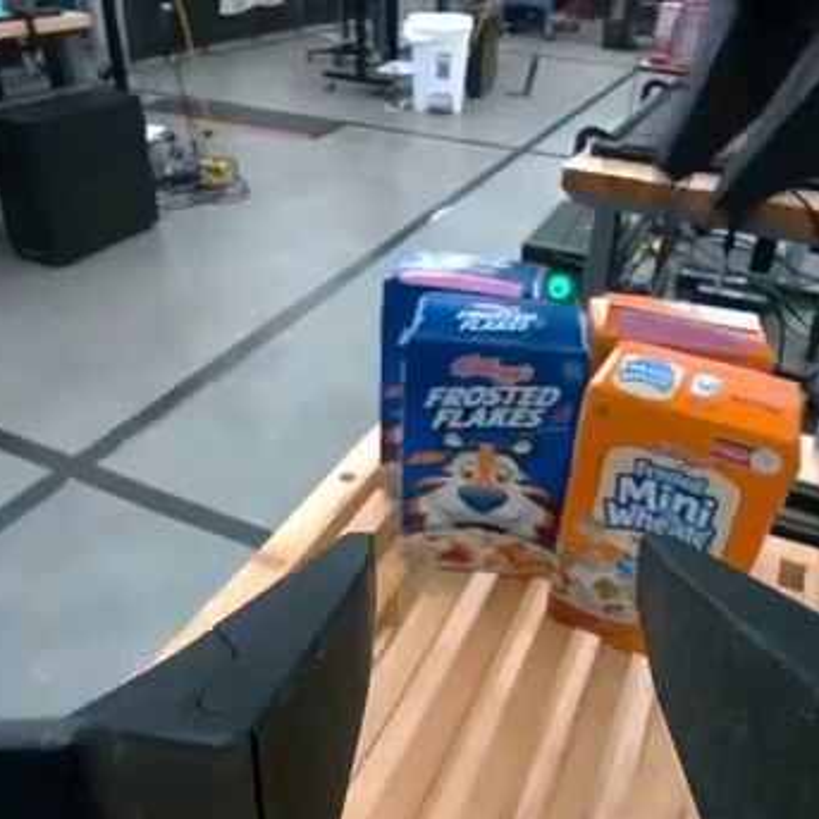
Query: Where does the orange cereal box at pixel x=688, y=454 sit laterally compared with the fingertips?
Result: 7.5cm to the right
Query: Checking: how far is the orange cereal box at pixel x=688, y=454 from my camera right now?
Result: 27.4cm
Query: Need depth of the blue cereal box at pixel x=493, y=349 from the camera.
Result: 30.6cm
